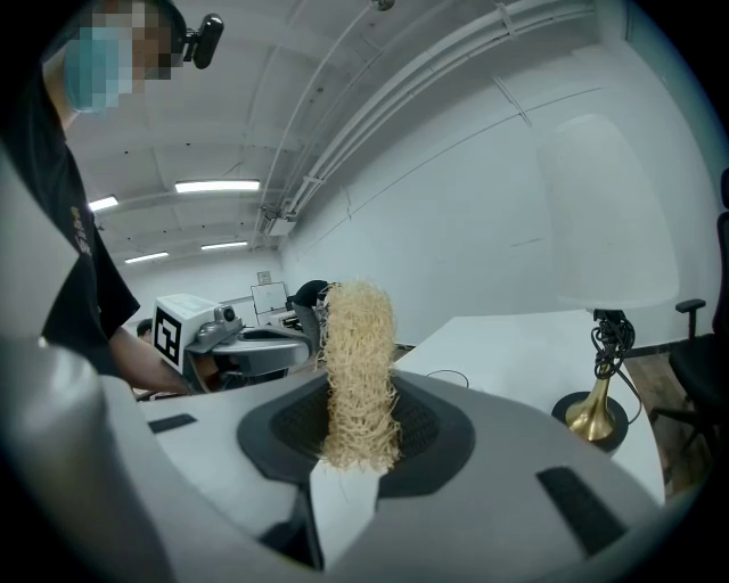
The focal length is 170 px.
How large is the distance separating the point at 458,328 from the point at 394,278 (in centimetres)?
153.9

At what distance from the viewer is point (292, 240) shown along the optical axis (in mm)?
4685

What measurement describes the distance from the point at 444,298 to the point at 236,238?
568.0cm

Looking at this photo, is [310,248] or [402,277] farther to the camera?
[310,248]

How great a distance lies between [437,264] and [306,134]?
106.70 inches

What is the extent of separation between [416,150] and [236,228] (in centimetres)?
485.5

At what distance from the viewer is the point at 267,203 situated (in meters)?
3.276

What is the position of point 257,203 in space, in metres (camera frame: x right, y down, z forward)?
(-2.451, -1.929, 3.311)

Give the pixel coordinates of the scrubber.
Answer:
(358, 370)

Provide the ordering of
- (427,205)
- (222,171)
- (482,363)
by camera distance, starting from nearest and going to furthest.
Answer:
(482,363)
(427,205)
(222,171)

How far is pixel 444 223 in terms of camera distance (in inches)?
60.20

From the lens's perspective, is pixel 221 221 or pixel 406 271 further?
pixel 221 221

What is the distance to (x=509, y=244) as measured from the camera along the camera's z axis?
3.736 feet

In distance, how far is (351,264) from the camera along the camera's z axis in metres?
2.768

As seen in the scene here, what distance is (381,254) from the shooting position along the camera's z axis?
2.245 meters

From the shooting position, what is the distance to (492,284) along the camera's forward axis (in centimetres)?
131.6

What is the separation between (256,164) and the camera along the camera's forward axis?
2.283m

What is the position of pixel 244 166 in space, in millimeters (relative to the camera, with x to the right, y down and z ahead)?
(-2077, -2077, 2215)
